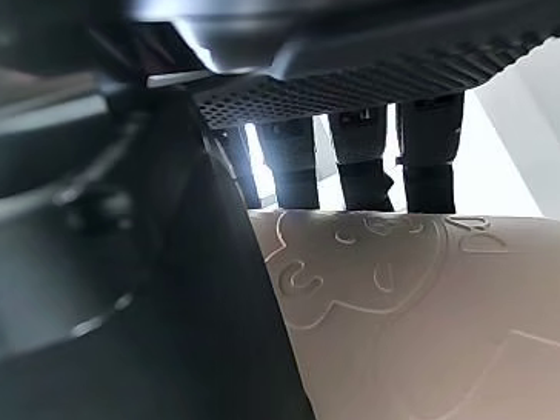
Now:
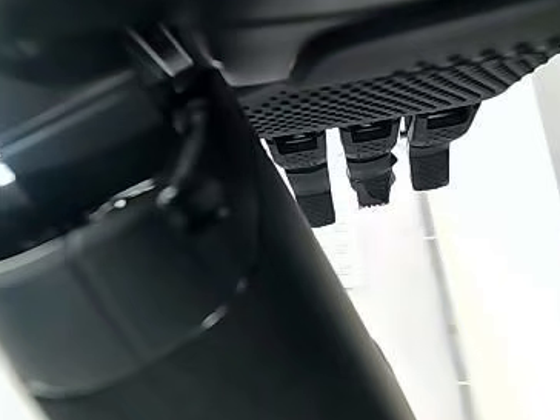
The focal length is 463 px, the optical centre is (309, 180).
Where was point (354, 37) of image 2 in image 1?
on the gripper
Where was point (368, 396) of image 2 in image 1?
on the gripper
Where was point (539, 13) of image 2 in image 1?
on the gripper
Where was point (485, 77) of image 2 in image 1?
on the gripper
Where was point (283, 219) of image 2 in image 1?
on the gripper
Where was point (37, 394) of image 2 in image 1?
on the gripper
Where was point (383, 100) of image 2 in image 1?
on the gripper
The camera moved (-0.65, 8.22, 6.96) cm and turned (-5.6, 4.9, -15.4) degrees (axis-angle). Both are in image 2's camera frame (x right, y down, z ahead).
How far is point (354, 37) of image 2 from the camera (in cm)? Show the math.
In image 1: it moves with the camera, so can't triangulate
Depth ≈ 6.4 cm
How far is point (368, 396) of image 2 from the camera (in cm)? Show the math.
In image 1: it moves with the camera, so can't triangulate
Depth ≈ 6.9 cm
